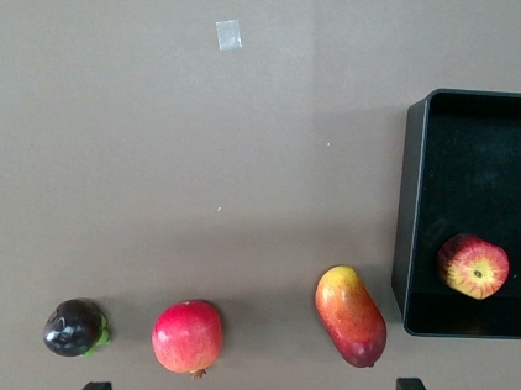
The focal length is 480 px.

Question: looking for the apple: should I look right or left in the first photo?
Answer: right

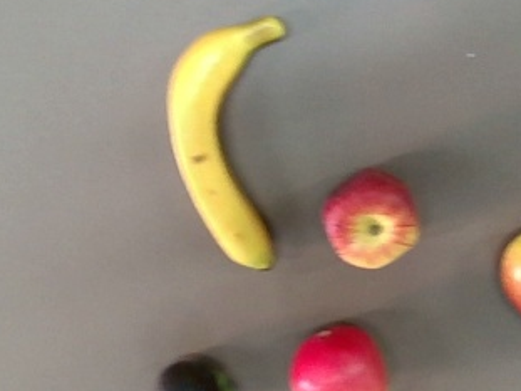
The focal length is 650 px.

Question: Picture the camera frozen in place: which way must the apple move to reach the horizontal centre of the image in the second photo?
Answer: left

